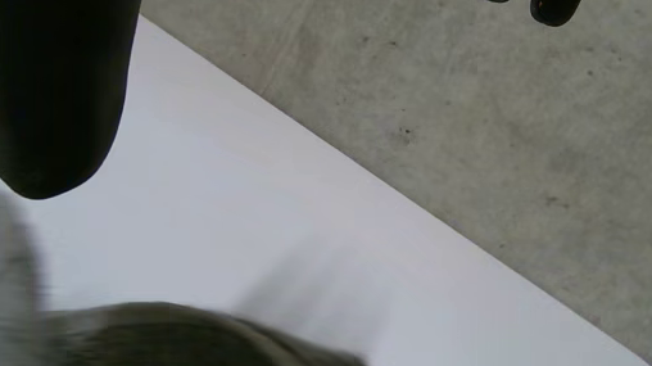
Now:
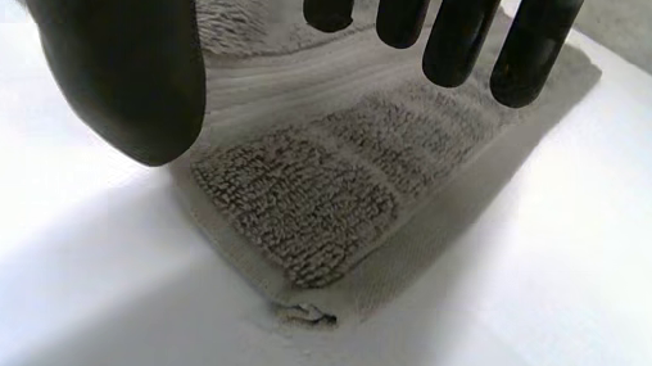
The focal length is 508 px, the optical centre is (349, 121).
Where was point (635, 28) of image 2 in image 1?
[415, 173]
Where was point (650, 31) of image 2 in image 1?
[426, 175]
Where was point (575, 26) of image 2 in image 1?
[368, 167]
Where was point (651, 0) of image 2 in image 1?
[425, 150]
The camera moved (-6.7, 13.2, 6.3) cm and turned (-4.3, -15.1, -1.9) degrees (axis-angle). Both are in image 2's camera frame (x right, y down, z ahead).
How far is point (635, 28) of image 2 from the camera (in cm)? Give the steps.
In image 1: (415, 173)
Lens distortion: small
Without the rotation = (415, 173) rotated by (4.3, 15.1, 1.9) degrees = (557, 141)
Parallax in y = 141 - 28 = 113 px
Pixels from centre = 141 - 121 = 20 px
Depth = (focal length × move down - pixels from centre × move ahead) / parallax = (508 × 13.2 - 20 × 6.3) / 113 = (6705.6 - 126) / 113 = 6579.6 / 113 = 58.2 cm
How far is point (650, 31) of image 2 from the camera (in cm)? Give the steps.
In image 1: (426, 175)
Lens distortion: small
Without the rotation = (426, 175) rotated by (4.3, 15.1, 1.9) degrees = (570, 144)
Parallax in y = 144 - 31 = 113 px
Pixels from centre = 144 - 121 = 23 px
Depth = (focal length × move down - pixels from centre × move ahead) / parallax = (508 × 13.2 - 23 × 6.3) / 113 = (6705.6 - 144.9) / 113 = 6560.7 / 113 = 58.1 cm
